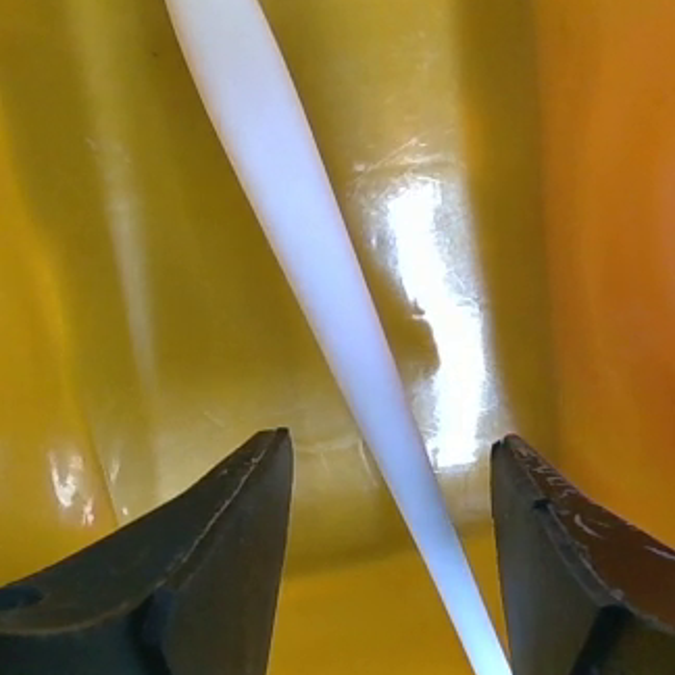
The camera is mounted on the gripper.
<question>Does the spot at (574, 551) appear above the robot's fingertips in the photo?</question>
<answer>Nope.</answer>
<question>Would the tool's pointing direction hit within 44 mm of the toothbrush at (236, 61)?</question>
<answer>nope</answer>
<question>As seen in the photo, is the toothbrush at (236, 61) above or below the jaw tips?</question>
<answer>In the photo, the toothbrush at (236, 61) is above the jaw tips.</answer>
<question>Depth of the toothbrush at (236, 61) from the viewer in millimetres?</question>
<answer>About 126 mm from the camera.</answer>
